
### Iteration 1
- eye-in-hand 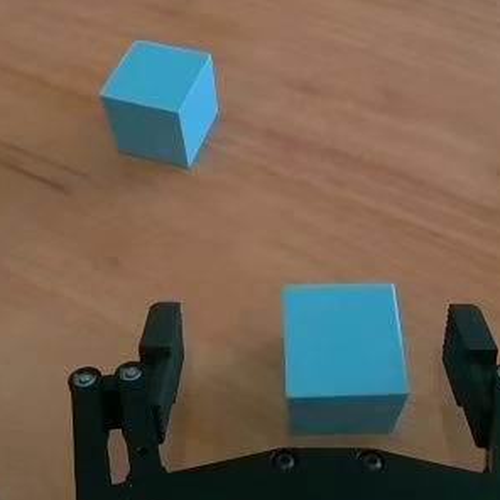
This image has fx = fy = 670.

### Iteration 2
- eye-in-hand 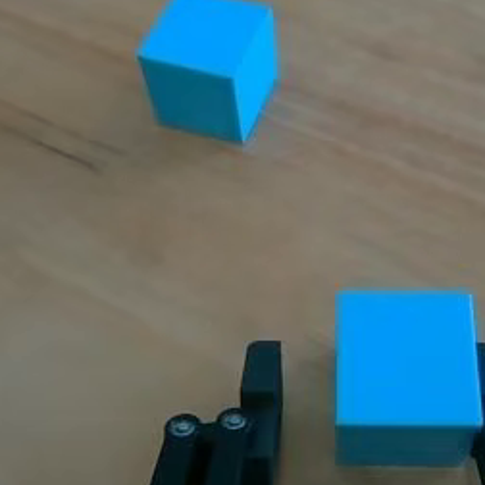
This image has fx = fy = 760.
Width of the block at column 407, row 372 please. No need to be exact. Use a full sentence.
To fit around the block at column 407, row 372, the fingers should spread 29 mm.
